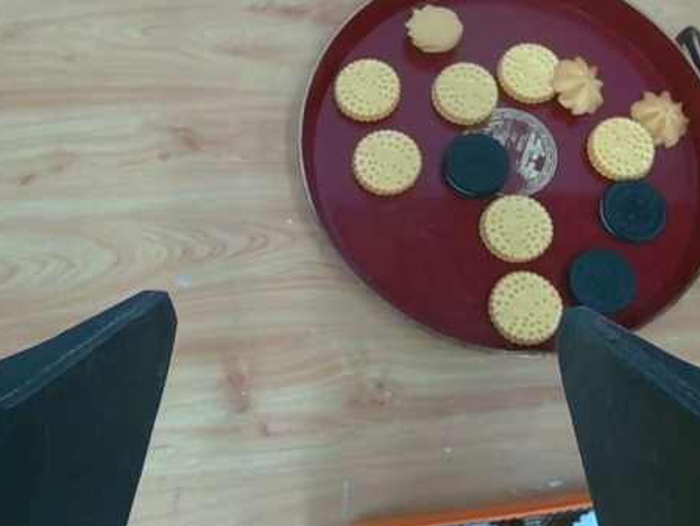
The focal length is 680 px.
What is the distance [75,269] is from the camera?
0.455 metres

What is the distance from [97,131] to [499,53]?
303 mm

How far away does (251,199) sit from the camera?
47.2 cm

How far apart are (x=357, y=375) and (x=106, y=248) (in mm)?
190

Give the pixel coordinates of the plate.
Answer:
(426,264)

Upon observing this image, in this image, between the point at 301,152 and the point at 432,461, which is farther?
the point at 301,152

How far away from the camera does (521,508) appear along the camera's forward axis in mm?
375

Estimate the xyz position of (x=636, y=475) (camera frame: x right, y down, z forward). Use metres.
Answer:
(0.045, 0.033, 0.106)

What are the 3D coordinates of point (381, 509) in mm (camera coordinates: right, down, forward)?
(19, 151, 419)

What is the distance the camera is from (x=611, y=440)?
0.117 metres

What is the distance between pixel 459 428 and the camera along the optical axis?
0.433m

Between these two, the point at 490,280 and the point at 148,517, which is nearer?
the point at 148,517

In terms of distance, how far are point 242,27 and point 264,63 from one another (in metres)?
0.036

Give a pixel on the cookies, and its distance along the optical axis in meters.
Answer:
[516, 228], 0.455 meters

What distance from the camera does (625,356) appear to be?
111 mm

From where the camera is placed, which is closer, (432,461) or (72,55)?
(432,461)

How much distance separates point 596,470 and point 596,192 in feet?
1.256

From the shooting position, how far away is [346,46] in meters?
0.495

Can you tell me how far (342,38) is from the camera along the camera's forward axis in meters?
0.488
